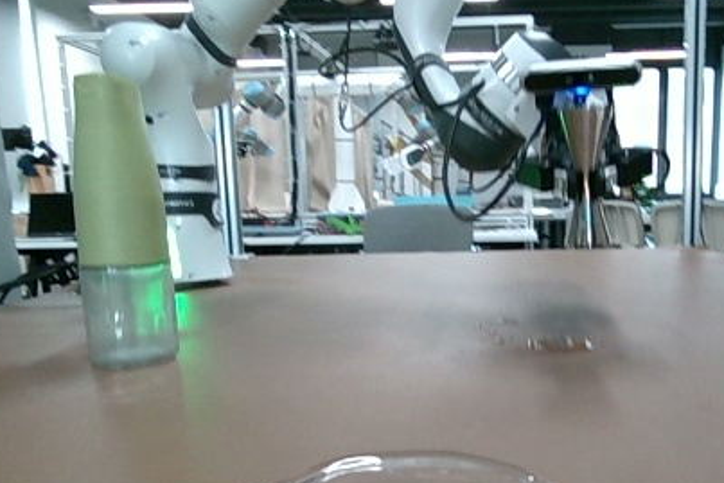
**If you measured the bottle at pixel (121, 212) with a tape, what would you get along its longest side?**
23.4 cm, roughly.

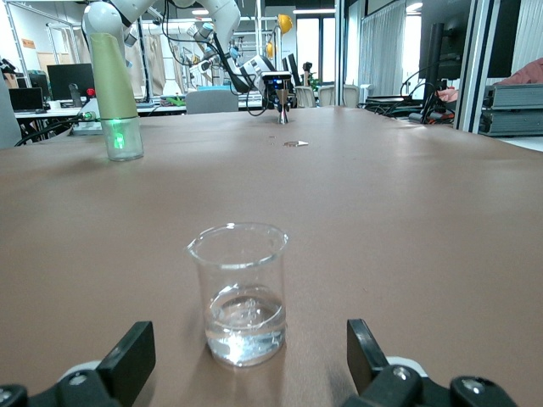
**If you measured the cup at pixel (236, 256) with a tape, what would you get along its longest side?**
7.6 cm, roughly.

